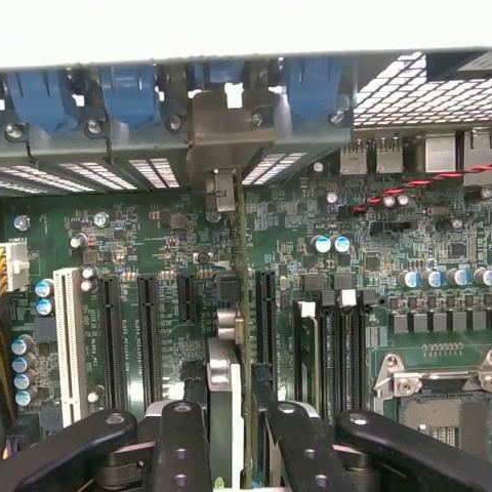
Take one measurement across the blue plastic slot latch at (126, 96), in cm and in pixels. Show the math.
Actual size ≈ 1.2 cm
Edges: (104, 99), (157, 93)
Apparent size = sqrt((157 - 104)^2 + (99 - 93)^2) = 53 px
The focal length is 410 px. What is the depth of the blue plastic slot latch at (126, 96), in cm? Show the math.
Distance from the camera = focal length * actual size / apparent size = 410 * 1.2 / 53 = 9.3 cm
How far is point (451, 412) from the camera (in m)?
0.22
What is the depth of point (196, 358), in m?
0.21
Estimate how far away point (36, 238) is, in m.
0.21
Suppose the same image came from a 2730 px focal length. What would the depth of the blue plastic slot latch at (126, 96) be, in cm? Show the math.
Distance from the camera = focal length * actual size / apparent size = 2730 * 1.2 / 53 = 61.8 cm
